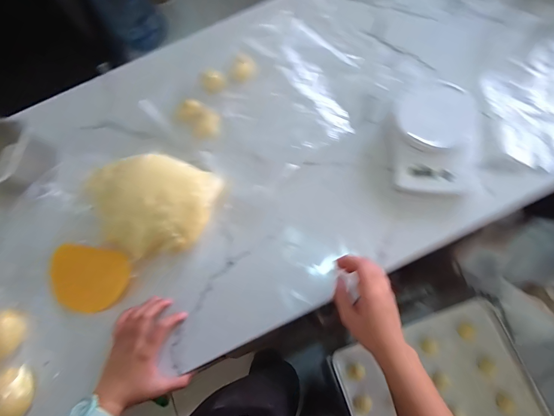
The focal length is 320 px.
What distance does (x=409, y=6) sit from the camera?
1.954 ft

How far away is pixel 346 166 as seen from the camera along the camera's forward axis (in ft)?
1.72

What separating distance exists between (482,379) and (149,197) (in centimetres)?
77.6

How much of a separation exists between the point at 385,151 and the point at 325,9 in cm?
32.0

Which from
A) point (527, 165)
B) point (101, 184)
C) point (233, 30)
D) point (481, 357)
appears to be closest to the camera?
point (527, 165)

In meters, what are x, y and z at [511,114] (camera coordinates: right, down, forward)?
(0.387, -0.154, 0.513)

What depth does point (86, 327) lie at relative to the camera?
505mm

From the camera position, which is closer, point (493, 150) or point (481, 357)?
point (493, 150)

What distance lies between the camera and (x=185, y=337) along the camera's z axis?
48.3 cm

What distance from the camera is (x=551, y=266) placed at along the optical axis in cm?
75.9

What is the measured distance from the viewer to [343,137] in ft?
1.76

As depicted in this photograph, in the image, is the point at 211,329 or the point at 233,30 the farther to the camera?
the point at 233,30

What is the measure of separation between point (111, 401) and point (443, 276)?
0.94m

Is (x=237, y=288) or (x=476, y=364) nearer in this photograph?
(x=237, y=288)

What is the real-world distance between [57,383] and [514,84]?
87.5 centimetres

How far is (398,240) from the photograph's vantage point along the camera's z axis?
480 mm

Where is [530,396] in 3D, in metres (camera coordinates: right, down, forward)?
(0.524, 0.389, 0.641)

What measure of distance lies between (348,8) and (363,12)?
0.099ft

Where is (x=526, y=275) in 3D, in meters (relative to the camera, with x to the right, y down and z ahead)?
(0.625, 0.168, 0.777)

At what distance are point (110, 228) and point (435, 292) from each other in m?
0.95

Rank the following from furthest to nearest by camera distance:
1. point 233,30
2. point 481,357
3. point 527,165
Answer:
point 481,357, point 233,30, point 527,165

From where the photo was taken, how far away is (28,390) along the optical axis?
47.1cm

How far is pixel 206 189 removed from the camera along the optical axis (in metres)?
0.51
